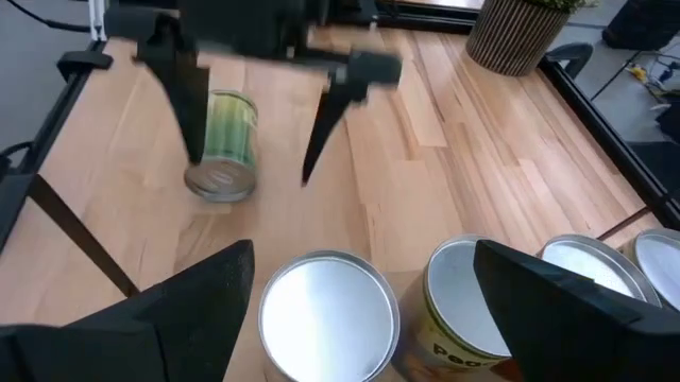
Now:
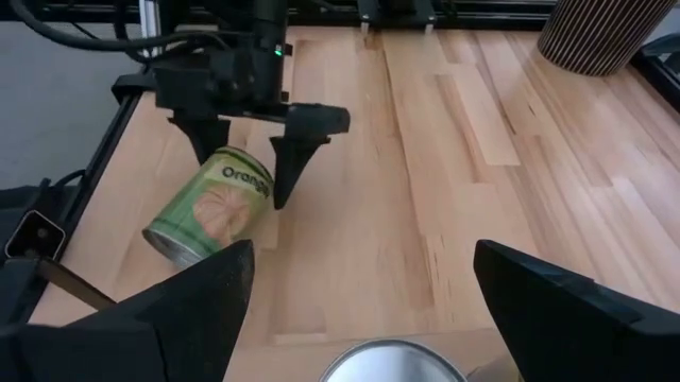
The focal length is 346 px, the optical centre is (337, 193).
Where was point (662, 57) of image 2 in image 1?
[562, 64]
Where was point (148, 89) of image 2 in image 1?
[97, 67]
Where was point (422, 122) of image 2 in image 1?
[364, 108]
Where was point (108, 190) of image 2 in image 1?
[59, 162]
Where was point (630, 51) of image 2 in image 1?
[537, 56]
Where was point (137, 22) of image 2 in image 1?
[82, 0]
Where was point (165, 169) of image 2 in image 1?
[118, 143]
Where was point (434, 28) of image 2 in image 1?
[377, 26]
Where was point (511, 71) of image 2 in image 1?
[443, 68]
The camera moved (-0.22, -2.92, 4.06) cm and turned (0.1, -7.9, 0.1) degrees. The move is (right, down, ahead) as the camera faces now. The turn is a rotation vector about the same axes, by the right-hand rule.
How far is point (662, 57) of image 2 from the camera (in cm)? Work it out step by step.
Same point in image 1: (562, 64)
Lens distortion: small
Corrected for the turn = (562, 64) rotated by (-0.1, 7.9, -0.1) degrees = (637, 50)
Parallax in x = 637 - 662 = -25 px
Pixels from centre = 637 - 337 = 300 px
Depth = (focal length * move right - pixels from centre * move ahead) / parallax = (346 * (-0.22) - 300 * 4.06) / (-25) = (-76.12 - 1218) / (-25) = -1294.12 / (-25) = 51.8 cm
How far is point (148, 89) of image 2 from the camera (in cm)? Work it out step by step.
Same point in image 1: (97, 67)
Lens distortion: small
Corrected for the turn = (97, 67) rotated by (-0.1, 7.9, -0.1) degrees = (162, 78)
Parallax in x = 162 - 148 = 14 px
Pixels from centre = 162 - 337 = -175 px
Depth = (focal length * move right - pixels from centre * move ahead) / parallax = (346 * (-0.22) - (-175) * 4.06) / 14 = (-76.12 - (-710.5)) / 14 = 634.38 / 14 = 45.3 cm
